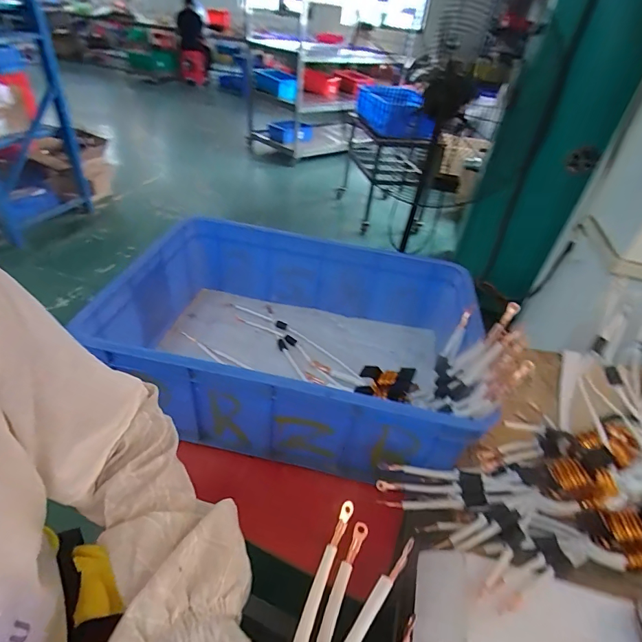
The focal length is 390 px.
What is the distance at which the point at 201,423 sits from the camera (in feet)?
2.00

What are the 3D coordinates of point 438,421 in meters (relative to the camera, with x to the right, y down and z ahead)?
(0.149, 0.126, 0.489)

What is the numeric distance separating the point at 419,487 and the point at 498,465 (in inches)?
4.66

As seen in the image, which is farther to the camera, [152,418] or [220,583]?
[152,418]

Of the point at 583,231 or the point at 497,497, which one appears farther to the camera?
the point at 583,231

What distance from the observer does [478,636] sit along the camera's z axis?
415mm

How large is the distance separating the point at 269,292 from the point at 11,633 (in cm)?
75.6

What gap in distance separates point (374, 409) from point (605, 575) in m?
0.37

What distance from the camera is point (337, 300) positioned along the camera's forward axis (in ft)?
2.95

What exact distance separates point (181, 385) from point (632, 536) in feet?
1.97

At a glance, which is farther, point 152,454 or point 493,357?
point 493,357

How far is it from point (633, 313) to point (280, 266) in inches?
26.26

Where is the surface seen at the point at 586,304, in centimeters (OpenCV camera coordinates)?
(96.2, -5.8, 140.4)

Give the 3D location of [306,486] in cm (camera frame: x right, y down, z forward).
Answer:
(-2.1, 25.1, 59.0)

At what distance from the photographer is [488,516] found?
0.51 metres

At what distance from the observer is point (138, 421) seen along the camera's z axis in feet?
1.10

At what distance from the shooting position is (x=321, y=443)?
0.60 metres

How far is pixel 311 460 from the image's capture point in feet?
2.02

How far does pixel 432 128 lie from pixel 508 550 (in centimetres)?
180.3

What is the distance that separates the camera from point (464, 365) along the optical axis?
1.923 ft

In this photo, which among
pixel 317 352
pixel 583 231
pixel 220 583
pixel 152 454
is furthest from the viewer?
pixel 583 231

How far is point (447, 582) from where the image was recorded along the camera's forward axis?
18.07 inches

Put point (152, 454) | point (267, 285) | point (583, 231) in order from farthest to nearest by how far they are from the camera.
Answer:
point (583, 231)
point (267, 285)
point (152, 454)
